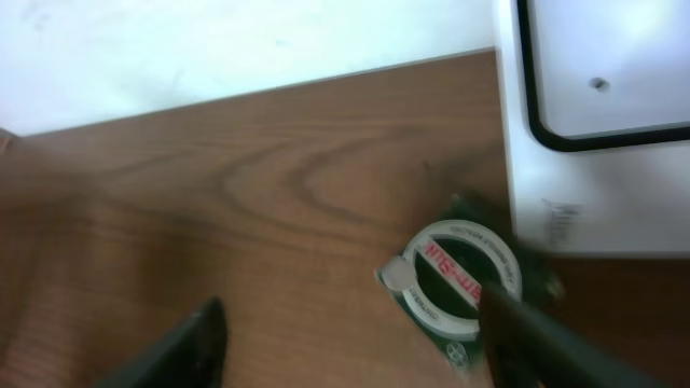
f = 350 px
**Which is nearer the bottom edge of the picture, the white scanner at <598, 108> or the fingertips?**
The fingertips.

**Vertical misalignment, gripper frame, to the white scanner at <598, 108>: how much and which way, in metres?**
0.046 meters up.

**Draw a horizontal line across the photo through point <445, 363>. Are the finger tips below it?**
No.

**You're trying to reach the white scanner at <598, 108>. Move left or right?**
Right.

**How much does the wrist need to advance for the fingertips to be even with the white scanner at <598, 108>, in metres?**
0.060 meters.

